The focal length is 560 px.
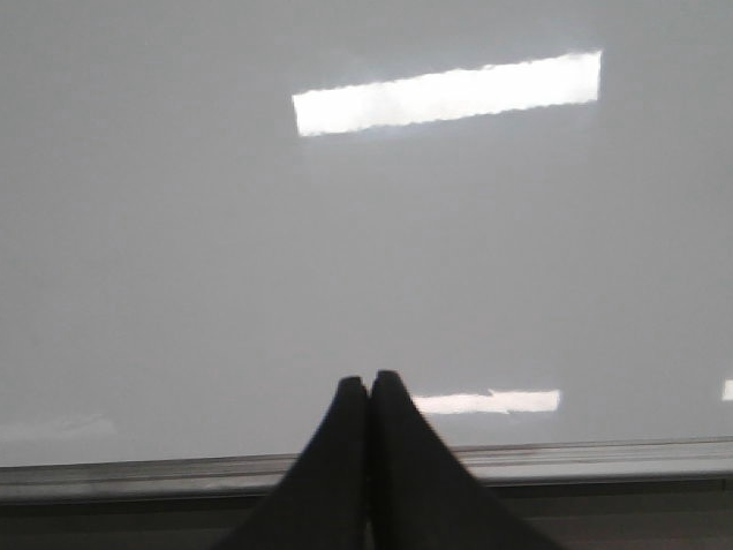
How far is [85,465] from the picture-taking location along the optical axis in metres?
0.345

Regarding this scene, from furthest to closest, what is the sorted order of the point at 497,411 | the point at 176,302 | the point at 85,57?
the point at 85,57, the point at 176,302, the point at 497,411

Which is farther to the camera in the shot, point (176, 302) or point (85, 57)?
point (85, 57)

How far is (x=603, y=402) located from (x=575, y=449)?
30 millimetres

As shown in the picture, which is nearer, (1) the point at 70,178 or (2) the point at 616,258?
(2) the point at 616,258

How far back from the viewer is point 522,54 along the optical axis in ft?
1.184

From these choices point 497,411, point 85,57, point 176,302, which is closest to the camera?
point 497,411

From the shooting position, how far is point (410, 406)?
98 mm

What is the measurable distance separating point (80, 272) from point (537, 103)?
12.49 inches

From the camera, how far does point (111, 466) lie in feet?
1.124

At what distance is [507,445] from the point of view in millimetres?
319

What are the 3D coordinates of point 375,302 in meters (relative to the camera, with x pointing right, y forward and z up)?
(0.005, 0.347, -0.017)

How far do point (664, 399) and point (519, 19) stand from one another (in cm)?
24.7

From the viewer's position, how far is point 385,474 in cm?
8.4

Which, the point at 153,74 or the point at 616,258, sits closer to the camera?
the point at 616,258

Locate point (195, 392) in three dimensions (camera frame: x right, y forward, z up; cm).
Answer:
(-10.4, 34.8, -7.1)

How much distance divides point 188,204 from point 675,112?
314mm

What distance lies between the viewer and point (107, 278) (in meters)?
0.374

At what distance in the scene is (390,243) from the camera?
0.353 metres

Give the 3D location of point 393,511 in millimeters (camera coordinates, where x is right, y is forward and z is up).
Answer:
(3, 73, -30)

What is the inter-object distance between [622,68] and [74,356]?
1.281 ft

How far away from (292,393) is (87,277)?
16.0cm

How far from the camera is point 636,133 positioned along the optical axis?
34.7 centimetres
